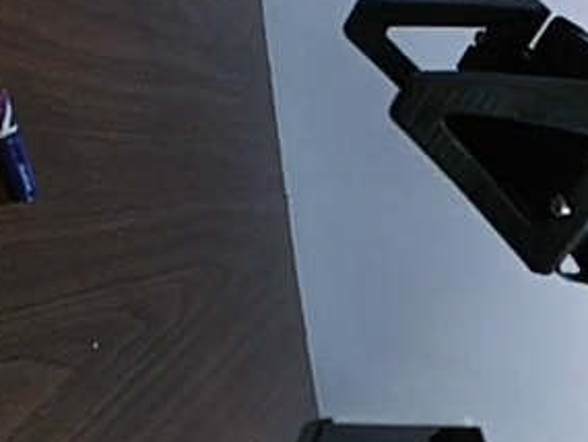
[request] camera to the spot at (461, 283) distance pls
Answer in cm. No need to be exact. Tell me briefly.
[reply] The depth of the spot at (461, 283) is 77cm.
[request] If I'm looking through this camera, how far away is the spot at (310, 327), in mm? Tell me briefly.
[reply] The spot at (310, 327) lies at roughly 803mm from the camera.
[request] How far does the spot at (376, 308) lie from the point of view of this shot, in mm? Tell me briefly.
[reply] The spot at (376, 308) has a depth from the camera of 787mm.
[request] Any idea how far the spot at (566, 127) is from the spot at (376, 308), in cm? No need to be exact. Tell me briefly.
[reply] distance from the spot at (566, 127) to the spot at (376, 308) is roughly 61cm
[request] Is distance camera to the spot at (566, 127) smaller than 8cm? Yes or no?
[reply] no
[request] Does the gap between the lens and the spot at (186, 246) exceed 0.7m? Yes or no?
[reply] no
